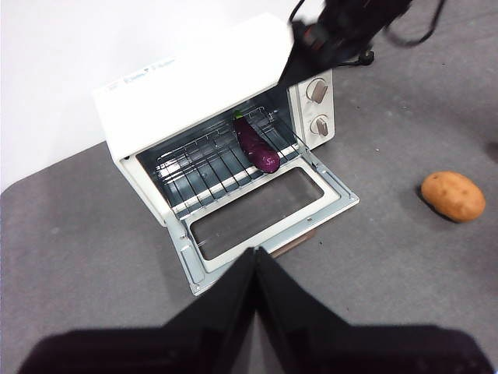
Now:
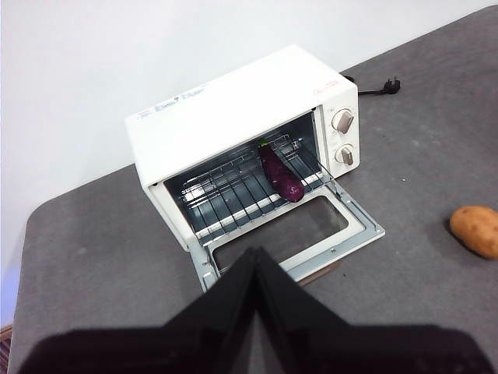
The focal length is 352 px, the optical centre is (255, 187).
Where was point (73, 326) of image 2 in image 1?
[50, 305]
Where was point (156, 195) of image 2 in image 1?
[129, 169]
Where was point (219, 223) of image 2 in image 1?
[196, 197]
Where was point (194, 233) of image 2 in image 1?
[171, 208]
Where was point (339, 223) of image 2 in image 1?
[315, 193]
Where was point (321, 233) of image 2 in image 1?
[298, 203]
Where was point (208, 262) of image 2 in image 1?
[185, 236]
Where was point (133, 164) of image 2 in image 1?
[104, 141]
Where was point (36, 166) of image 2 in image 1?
[2, 145]
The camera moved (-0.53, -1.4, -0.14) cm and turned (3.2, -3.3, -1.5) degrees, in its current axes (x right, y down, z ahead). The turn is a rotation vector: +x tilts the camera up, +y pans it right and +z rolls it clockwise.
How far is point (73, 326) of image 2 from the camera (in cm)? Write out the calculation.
In image 1: (50, 305)
Lens distortion: small
With the camera's turn undone = (50, 305) rotated by (-3.2, 3.3, 1.5) degrees = (69, 318)
Disparity in y = 318 − 326 = -8 px, too small to triangulate
Estimated depth ≈ 61.5 cm
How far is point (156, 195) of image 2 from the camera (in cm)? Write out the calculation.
In image 1: (129, 169)
Lens distortion: small
With the camera's turn undone = (129, 169) rotated by (-3.2, 3.3, 1.5) degrees = (152, 186)
Disparity in y = 186 − 195 = -9 px, too small to triangulate
Estimated depth ≈ 52.5 cm
